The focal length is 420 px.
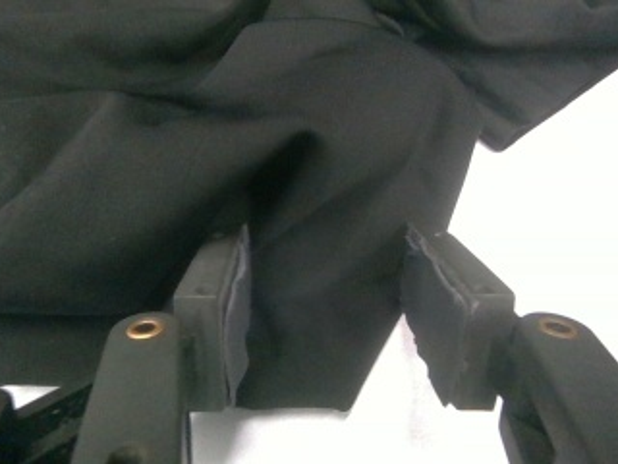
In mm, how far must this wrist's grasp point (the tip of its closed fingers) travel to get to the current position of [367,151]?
33

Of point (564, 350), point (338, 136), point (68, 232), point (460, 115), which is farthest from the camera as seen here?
point (460, 115)

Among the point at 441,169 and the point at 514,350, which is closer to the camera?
the point at 514,350

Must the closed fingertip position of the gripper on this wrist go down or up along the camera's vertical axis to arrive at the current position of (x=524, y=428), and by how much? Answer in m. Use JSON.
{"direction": "down", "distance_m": 0.023}

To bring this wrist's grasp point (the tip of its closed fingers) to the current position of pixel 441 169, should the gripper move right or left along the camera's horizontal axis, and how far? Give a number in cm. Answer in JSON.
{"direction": "right", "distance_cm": 3.7}

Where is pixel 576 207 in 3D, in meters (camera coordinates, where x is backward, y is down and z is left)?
(-0.153, -0.009, -0.095)

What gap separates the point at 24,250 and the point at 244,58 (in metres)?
0.080

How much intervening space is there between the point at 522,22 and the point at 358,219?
5.26 inches

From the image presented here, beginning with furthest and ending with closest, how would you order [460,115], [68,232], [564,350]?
[460,115] → [68,232] → [564,350]

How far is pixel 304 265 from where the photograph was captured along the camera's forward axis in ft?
0.341

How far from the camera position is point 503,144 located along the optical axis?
0.163m

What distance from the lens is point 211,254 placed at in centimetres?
8.5

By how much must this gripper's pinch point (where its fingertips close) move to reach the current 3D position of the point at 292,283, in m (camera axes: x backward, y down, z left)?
(0.012, 0.005, 0.007)

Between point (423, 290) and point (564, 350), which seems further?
point (423, 290)

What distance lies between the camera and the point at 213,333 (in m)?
0.068

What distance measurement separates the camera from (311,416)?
98 millimetres

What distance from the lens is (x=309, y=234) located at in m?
0.109

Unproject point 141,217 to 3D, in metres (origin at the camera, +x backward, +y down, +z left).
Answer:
(-0.090, -0.003, 0.037)

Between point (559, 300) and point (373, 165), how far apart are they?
73mm

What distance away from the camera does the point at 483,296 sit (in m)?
0.070

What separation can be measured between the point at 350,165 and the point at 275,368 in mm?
56

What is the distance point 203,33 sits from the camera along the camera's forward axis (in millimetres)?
129

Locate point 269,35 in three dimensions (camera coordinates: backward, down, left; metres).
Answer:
(-0.131, -0.062, 0.013)

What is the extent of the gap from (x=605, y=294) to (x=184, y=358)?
0.137m

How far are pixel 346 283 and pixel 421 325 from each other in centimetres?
2.1

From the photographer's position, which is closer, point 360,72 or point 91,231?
point 91,231

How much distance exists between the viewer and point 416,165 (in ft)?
0.411
